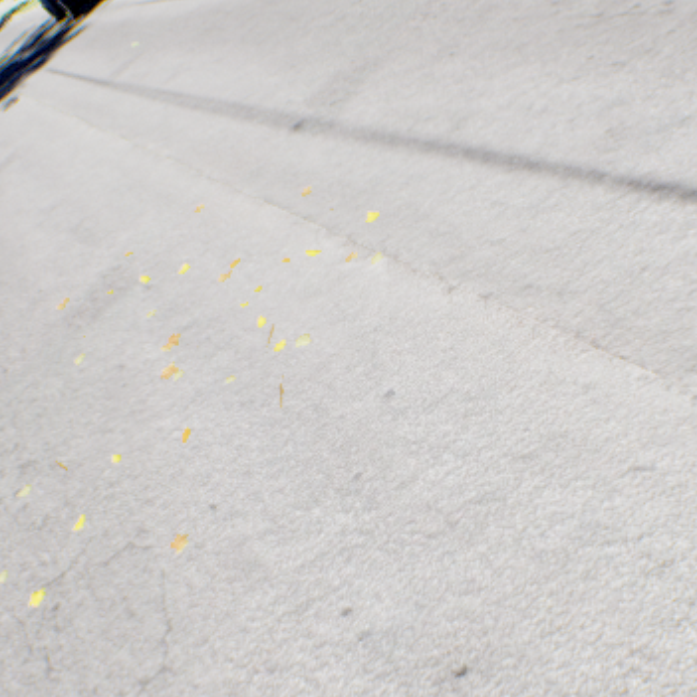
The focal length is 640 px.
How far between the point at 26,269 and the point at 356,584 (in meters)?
6.25

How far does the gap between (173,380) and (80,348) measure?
57.9 inches

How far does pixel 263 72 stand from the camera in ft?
25.2

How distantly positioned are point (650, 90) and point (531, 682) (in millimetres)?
3175

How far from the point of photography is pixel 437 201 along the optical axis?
3.90 m

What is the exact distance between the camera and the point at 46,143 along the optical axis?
11.5 m

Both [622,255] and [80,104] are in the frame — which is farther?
[80,104]

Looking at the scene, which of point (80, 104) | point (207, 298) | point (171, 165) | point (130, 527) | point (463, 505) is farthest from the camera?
point (80, 104)

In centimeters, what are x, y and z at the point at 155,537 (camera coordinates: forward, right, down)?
(317, -93, 95)

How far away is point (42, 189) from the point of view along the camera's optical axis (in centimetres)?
940

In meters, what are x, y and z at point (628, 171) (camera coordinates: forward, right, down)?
(3.15, 1.41, -0.87)

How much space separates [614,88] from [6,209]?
8685mm

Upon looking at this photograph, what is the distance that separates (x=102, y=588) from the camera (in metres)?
3.12

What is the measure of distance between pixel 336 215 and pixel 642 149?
2.01 m

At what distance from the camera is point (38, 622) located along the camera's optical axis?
320cm

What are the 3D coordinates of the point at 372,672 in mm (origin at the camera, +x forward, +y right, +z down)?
(2070, 86, 1112)

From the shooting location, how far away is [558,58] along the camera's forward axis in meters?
4.28

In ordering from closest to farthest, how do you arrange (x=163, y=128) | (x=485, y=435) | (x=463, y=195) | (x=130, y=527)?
(x=485, y=435), (x=130, y=527), (x=463, y=195), (x=163, y=128)

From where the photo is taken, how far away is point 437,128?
4537mm

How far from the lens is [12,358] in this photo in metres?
5.80

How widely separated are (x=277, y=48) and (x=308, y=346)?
566cm

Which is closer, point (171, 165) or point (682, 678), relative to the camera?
point (682, 678)

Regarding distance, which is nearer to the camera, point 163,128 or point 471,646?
point 471,646
